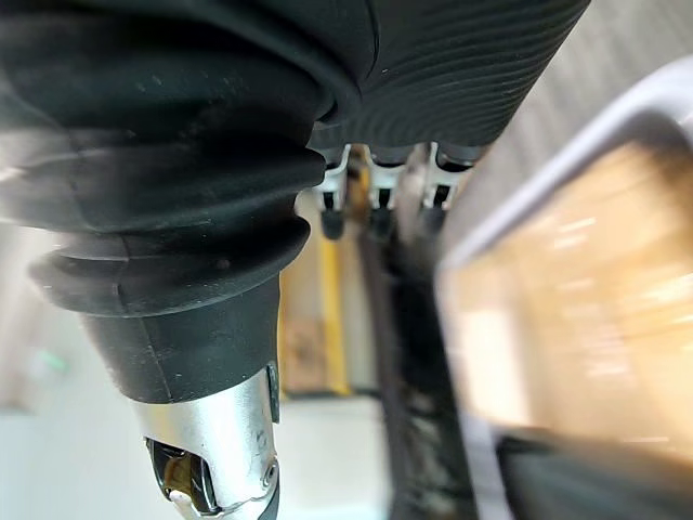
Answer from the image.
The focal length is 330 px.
<question>what is distance of the spot at [332, 184] to the camera</question>
<answer>13.7 cm</answer>
<question>what is distance of the spot at [109, 339] to the camera</question>
<answer>6.0 cm</answer>
<question>what is distance of the spot at [214, 167] to the camera</question>
<answer>4.7 cm</answer>
